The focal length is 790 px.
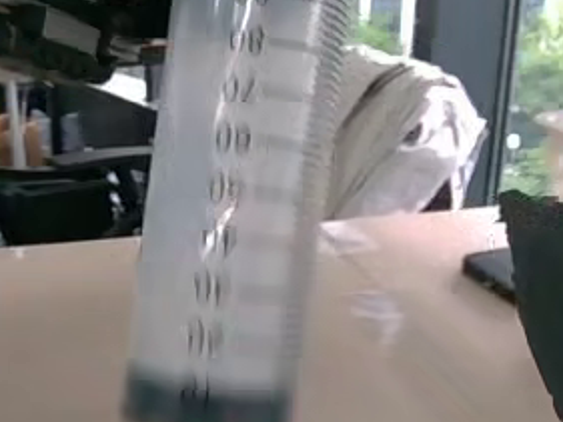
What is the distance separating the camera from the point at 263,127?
0.173m

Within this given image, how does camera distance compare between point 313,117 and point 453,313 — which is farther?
point 453,313

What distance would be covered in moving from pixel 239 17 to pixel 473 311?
0.382m

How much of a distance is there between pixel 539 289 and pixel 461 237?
54.5 centimetres

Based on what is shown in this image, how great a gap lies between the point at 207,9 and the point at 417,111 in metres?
0.783

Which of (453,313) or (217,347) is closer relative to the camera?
(217,347)

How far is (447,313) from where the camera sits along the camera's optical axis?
0.513 m

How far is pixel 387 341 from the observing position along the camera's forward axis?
1.581 feet

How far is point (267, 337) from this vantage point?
0.175m

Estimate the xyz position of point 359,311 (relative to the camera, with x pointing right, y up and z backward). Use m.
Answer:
(0.048, -0.064, -0.521)

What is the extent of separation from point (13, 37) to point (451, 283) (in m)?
0.398

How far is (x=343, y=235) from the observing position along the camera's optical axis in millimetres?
646

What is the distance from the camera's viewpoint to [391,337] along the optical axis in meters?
0.485

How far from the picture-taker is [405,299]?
53.7cm

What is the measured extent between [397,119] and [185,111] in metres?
0.786

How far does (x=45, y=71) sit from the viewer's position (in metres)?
0.232

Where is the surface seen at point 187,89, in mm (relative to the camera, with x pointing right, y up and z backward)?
(-21, 27, -175)

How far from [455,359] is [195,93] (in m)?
0.327

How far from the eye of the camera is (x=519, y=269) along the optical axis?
0.107 m

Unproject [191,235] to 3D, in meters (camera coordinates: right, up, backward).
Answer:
(-0.020, -0.005, -0.175)
